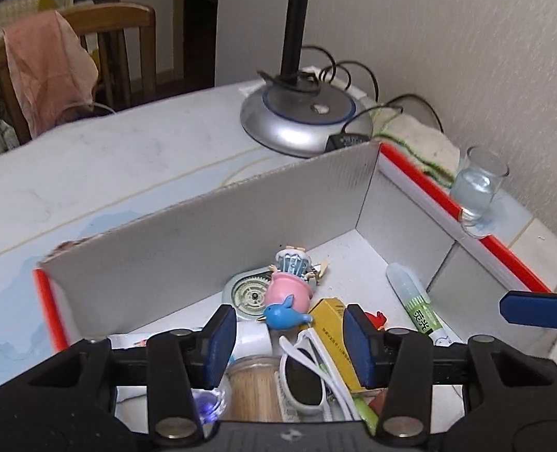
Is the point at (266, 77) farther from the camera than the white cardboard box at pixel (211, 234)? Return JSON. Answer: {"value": true}
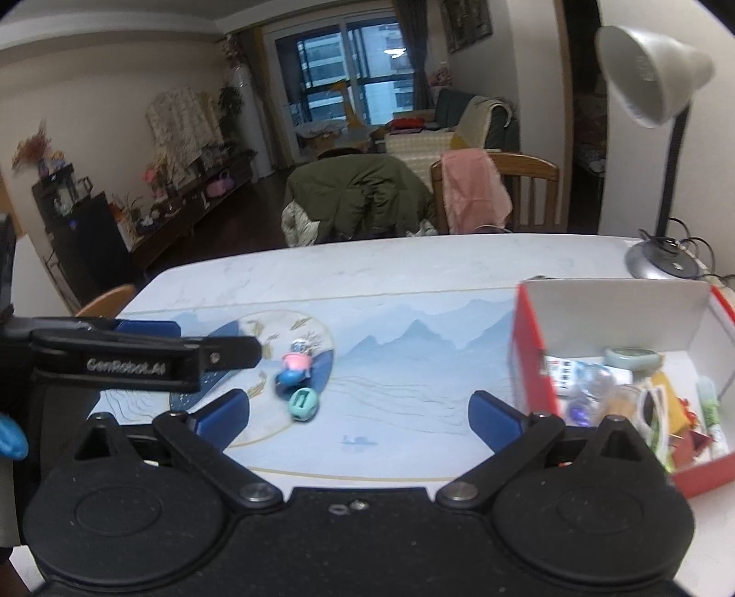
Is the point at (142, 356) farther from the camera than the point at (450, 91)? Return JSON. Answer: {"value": false}
